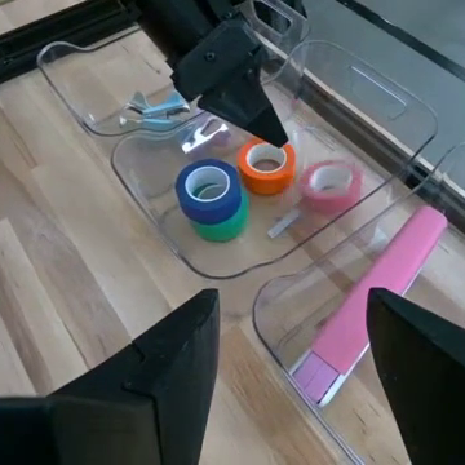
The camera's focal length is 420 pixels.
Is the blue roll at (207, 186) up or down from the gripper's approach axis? In the end effector's frame, the vertical direction toward the blue roll at (207, 186) is down.
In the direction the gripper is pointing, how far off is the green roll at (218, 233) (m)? 0.291 m.
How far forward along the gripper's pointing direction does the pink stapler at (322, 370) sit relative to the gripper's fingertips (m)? About 0.156 m.
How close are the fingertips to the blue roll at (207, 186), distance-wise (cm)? 31.2 cm from the fingertips.
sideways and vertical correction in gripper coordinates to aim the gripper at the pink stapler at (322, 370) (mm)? The gripper should go 36 mm right and 145 mm down.
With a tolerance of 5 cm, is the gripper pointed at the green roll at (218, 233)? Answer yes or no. No
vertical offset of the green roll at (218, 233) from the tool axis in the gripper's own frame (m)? The gripper's vertical error to the green roll at (218, 233), expressed in its own frame, is 0.089 m down.
